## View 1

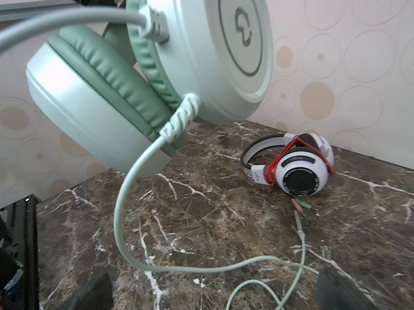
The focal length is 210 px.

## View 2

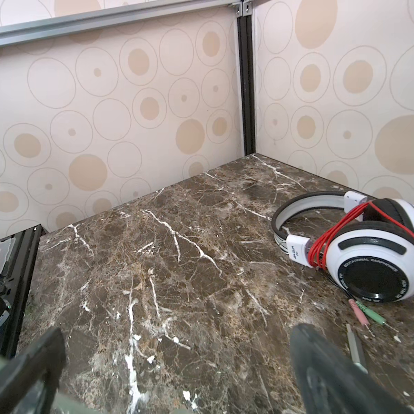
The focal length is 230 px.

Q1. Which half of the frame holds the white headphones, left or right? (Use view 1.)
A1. right

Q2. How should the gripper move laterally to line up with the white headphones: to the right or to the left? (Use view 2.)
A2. right

